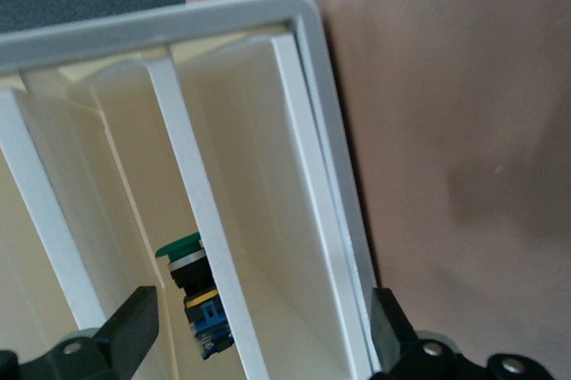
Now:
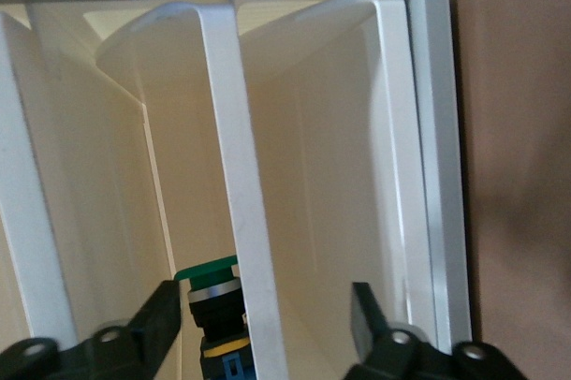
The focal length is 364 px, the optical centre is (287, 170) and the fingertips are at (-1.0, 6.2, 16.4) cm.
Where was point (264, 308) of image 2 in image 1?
[226, 271]
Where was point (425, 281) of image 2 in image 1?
[336, 234]
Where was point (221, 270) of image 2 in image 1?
[191, 243]
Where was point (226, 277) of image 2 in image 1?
[196, 248]
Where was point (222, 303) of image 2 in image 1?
[195, 268]
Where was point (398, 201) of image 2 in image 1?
[309, 181]
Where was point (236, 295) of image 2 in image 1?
[204, 260]
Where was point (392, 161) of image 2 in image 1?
[301, 154]
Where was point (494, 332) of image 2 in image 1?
[390, 272]
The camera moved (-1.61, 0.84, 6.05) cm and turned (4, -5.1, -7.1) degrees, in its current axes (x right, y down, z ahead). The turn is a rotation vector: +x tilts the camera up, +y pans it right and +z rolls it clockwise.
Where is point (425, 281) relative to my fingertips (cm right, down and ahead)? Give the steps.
Same point in image 1: (336, 234)
Lens distortion: small
With the camera's turn undone = (336, 234) rotated by (-4, 5.1, 7.1) degrees = (360, 270)
Disparity in x = 360 − 425 = -65 px
Pixels from centre = 360 − 287 = 73 px
Depth = (focal length × move right − pixels from centre × move ahead) ÷ disparity = (364 × (-1.61) − 73 × 6.05) ÷ (-65) = (-586.04 − 441.65) ÷ (-65) = -1027.69 ÷ (-65) = 15.8 cm
Right of the camera = (x − centre x) × depth ÷ focal length = (425 − 287) × 15.8 ÷ 364 = 6.0 cm
Down from the camera = (y − centre y) × depth ÷ focal length = (281 − 170) × 15.8 ÷ 364 = 4.8 cm
From the fingertips = (right, down, depth) − fingertips = (6.0, 4.8, 15.8) − (-1.0, 6.2, 16.4) = (7.0, -1.4, -0.6) cm
Between the fingers? no
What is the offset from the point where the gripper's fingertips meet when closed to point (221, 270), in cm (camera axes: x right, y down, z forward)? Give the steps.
Same point in image 1: (191, 243)
Lens distortion: small
With the camera's turn undone = (191, 243) rotated by (-4, 5.1, 7.1) degrees = (214, 258)
Disparity in y = 258 − 270 = -12 px
Pixels from centre = 258 − 170 = 88 px
Depth = (focal length × move down − pixels from centre × move ahead) ÷ disparity = (364 × 0.84 − 88 × 6.05) ÷ (-12) = (305.76 − 532.4) ÷ (-12) = -226.64 ÷ (-12) = 18.9 cm
Right of the camera = (x − centre x) × depth ÷ focal length = (221 − 287) × 18.9 ÷ 364 = -3.4 cm
Down from the camera = (y − centre y) × depth ÷ focal length = (270 − 170) × 18.9 ÷ 364 = 5.2 cm
From the fingertips = (right, down, depth) − fingertips = (-3.4, 5.2, 18.9) − (-1.0, 6.2, 16.4) = (-2.4, -1.0, 2.5) cm
Between the fingers? no
